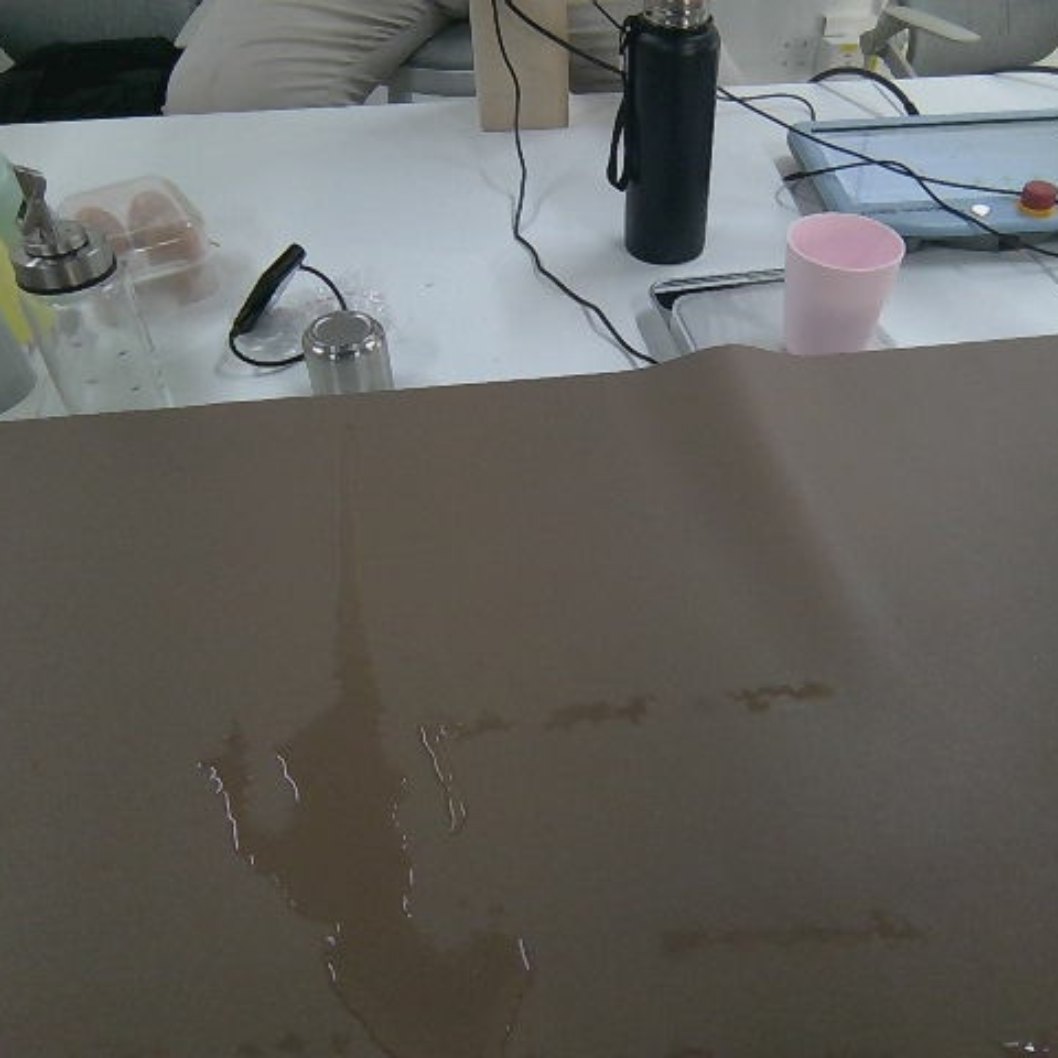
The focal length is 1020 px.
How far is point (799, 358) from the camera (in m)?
0.594
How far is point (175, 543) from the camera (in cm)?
48.2
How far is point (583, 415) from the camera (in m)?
0.557
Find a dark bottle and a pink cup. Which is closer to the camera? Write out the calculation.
Dark bottle: pixel (671, 133), depth: about 80.7 cm
Pink cup: pixel (840, 285), depth: about 64.4 cm
Comparison: 64.4 < 80.7
Answer: pink cup
